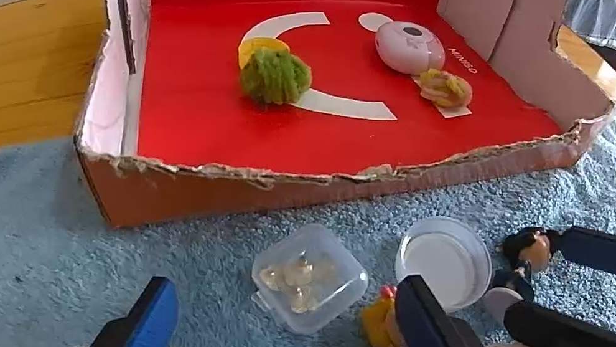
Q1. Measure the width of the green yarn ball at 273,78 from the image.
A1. 3.7 centimeters

